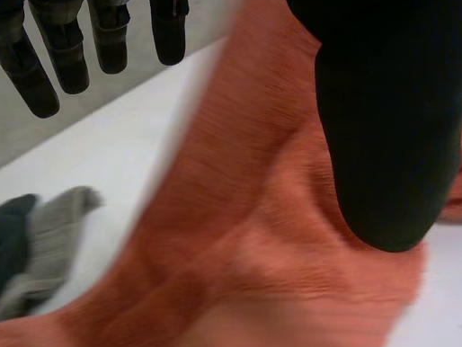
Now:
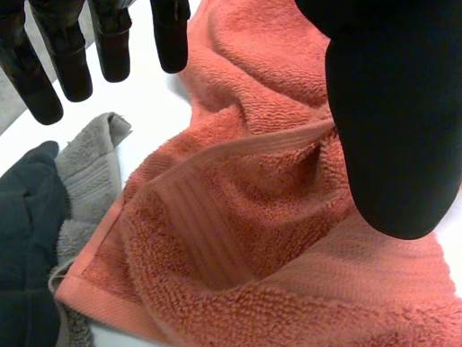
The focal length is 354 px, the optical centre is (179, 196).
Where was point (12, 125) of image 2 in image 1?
[6, 166]
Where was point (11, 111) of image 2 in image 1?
[9, 153]
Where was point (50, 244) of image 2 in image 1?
out of view
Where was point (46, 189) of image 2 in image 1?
[11, 243]
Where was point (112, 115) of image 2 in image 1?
[88, 189]
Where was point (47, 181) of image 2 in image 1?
[15, 234]
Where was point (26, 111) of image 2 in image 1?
[23, 156]
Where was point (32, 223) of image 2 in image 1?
out of view
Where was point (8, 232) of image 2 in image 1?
out of view
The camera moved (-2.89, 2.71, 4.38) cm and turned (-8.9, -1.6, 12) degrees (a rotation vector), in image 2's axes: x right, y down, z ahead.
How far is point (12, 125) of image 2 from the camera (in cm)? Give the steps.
In image 1: (6, 166)
Lens distortion: small
With the camera's turn undone = (6, 166) rotated by (8.9, 1.6, -12) degrees = (7, 147)
Shift in y = 147 - 125 = 22 px
Pixels from centre = 147 - 196 = -49 px
Depth = (focal length × move down - pixels from centre × move ahead) / shift = (354 × 2.71 - (-49) × 4.38) / 22 = (959.34 - (-214.62)) / 22 = 1173.96 / 22 = 53.4 cm
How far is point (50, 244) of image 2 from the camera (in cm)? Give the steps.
In image 1: out of view, so can't triangulate
Depth by eye ≈ 22.4 cm
